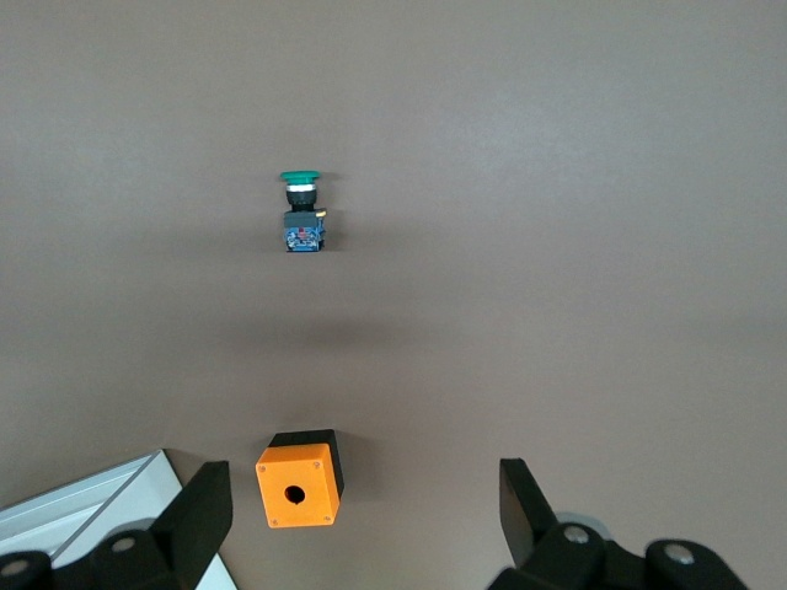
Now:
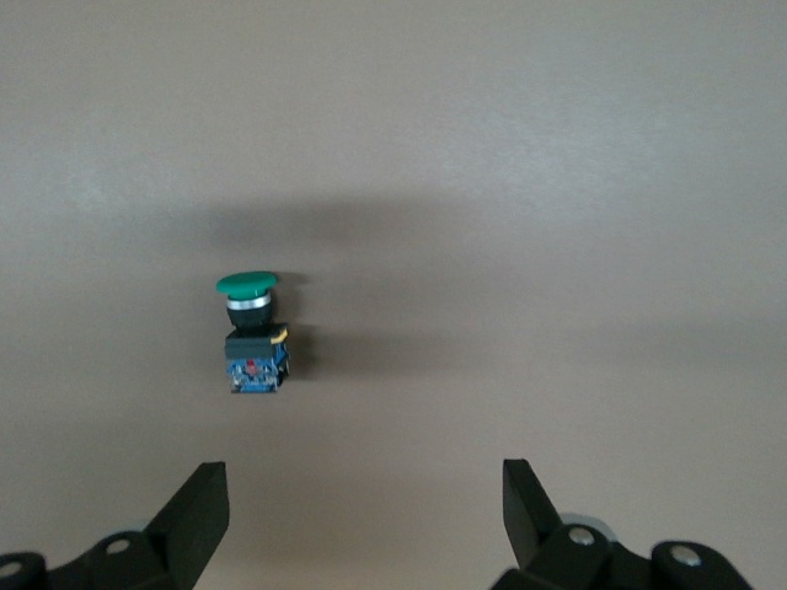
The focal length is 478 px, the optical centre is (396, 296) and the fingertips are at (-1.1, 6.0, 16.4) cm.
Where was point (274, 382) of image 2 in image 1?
[316, 245]
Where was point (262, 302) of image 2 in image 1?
[311, 188]
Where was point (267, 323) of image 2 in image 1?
[312, 206]
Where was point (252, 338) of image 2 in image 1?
[303, 212]
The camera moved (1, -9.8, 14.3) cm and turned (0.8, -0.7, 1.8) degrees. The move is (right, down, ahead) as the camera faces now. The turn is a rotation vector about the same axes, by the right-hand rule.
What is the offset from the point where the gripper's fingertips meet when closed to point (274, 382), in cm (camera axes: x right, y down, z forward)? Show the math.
Same point in image 1: (316, 245)
Lens distortion: small
Without the rotation = (316, 245) rotated by (-0.8, 0.7, -1.8) degrees = (321, 254)
Disparity in y = 254 − 382 = -128 px
Pixels from centre = 254 − 296 = -42 px
Depth = (focal length × move down − pixels from centre × move ahead) ÷ disparity = (478 × (-9.8) − (-42) × 14.3) ÷ (-128) = (-4684.4 − (-600.6)) ÷ (-128) = -4083.8 ÷ (-128) = 31.9 cm
Right of the camera = (x − centre x) × depth ÷ focal length = (274 − 396) × 31.9 ÷ 478 = -8.1 cm
Down from the camera = (y − centre y) × depth ÷ focal length = (382 − 296) × 31.9 ÷ 478 = 5.7 cm
From the fingertips = (right, down, depth) − fingertips = (-8.1, 5.7, 31.9) − (-1.1, 6.0, 16.4) = (-7.0, -0.3, 15.5) cm
Between the fingers? no
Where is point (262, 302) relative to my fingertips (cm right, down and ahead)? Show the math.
Same point in image 1: (311, 188)
Lens distortion: small
Without the rotation = (311, 188) rotated by (-0.8, 0.7, -1.8) degrees = (314, 198)
Disparity in y = 198 − 302 = -104 px
Pixels from centre = 198 − 296 = -98 px
Depth = (focal length × move down − pixels from centre × move ahead) ÷ disparity = (478 × (-9.8) − (-98) × 14.3) ÷ (-104) = (-4684.4 − (-1401.4)) ÷ (-104) = -3283 ÷ (-104) = 31.6 cm
Right of the camera = (x − centre x) × depth ÷ focal length = (262 − 396) × 31.6 ÷ 478 = -8.9 cm
Down from the camera = (y − centre y) × depth ÷ focal length = (302 − 296) × 31.6 ÷ 478 = 0.4 cm
From the fingertips = (right, down, depth) − fingertips = (-8.9, 0.4, 31.6) − (-1.1, 6.0, 16.4) = (-7.8, -5.6, 15.2) cm
Between the fingers? no
